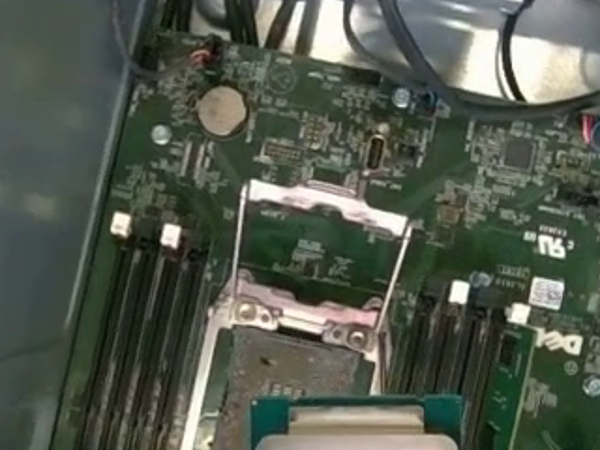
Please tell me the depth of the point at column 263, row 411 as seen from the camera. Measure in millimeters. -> 158
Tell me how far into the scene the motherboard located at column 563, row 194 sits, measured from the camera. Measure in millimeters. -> 301
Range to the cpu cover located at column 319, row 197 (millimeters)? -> 306
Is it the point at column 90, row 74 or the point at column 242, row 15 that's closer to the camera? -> point at column 90, row 74
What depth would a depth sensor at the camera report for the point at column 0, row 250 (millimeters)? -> 233
